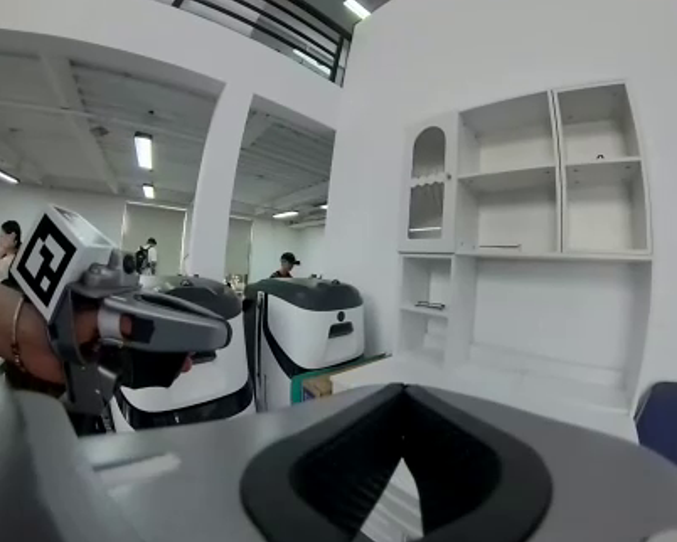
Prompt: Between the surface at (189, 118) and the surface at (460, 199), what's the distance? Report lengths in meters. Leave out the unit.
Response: 2.96

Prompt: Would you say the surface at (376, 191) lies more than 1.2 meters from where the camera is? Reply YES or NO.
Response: YES

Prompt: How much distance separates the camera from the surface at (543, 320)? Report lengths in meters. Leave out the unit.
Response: 0.82

